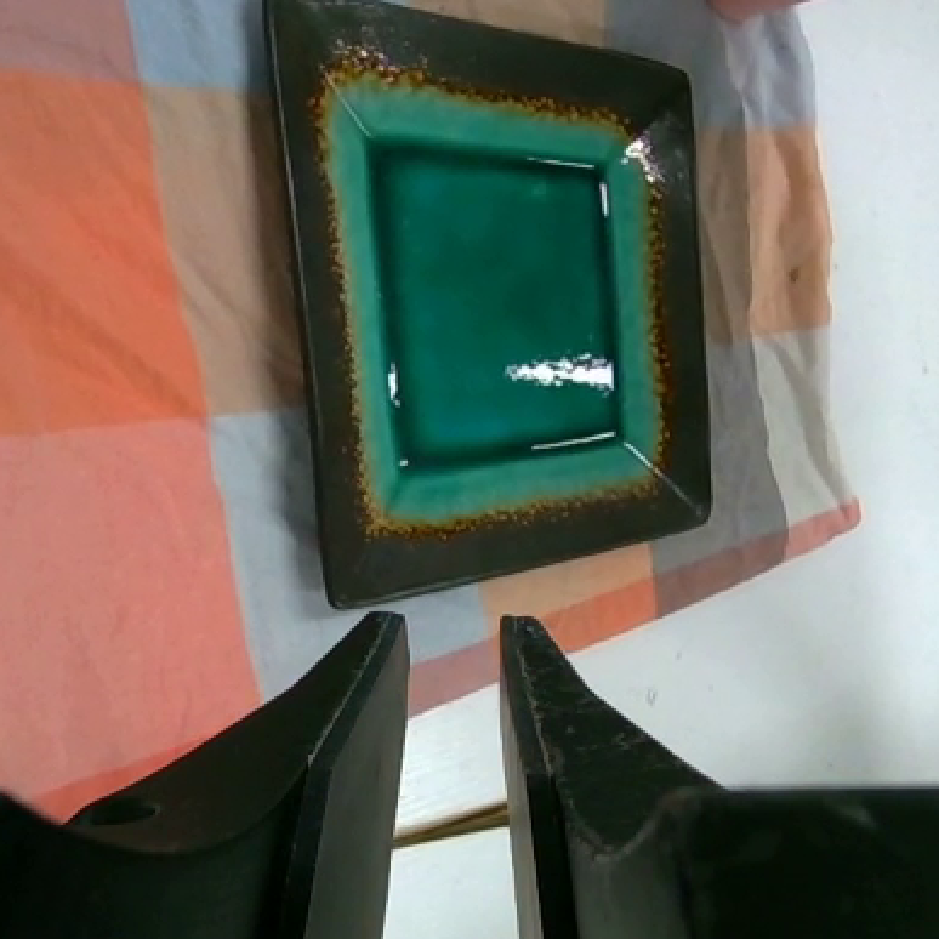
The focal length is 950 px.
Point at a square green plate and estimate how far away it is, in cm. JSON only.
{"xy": [491, 180], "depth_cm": 37.2}
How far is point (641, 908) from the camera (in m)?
0.04
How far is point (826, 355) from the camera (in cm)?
52.4
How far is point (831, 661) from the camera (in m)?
0.57
